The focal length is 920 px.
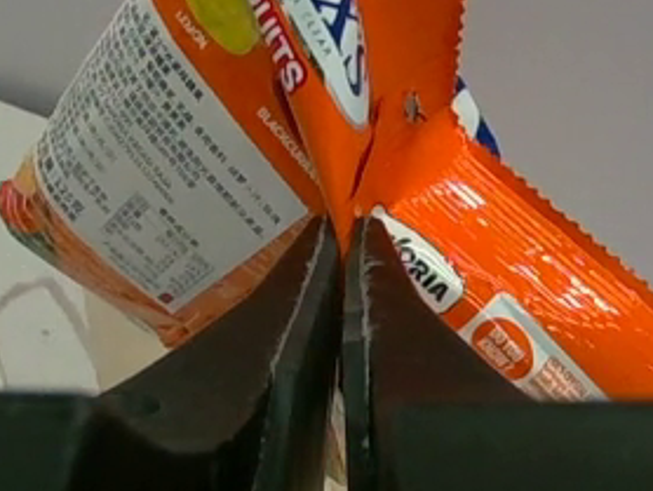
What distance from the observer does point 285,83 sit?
5.37 inches

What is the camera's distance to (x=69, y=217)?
0.189 m

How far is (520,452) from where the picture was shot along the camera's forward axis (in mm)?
34

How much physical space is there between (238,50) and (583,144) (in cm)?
45.7

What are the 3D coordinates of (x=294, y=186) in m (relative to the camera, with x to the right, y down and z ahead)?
(-0.005, -0.010, 0.152)

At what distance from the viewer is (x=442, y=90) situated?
15.0 cm

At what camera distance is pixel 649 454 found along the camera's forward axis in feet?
0.110

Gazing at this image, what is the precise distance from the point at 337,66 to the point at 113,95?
51 millimetres

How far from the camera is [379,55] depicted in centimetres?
13.8

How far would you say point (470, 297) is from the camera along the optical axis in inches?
5.75

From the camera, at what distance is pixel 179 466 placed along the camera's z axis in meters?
0.045

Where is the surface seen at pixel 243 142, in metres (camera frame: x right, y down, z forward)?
(-0.014, -0.017, 0.152)

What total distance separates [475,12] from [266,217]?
1.297ft

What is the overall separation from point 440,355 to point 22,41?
0.684 metres

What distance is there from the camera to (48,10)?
2.189 ft

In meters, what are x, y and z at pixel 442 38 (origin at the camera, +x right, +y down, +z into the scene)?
(0.019, -0.033, 0.144)

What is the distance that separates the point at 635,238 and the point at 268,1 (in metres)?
0.522

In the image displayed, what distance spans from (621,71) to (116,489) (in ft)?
1.702
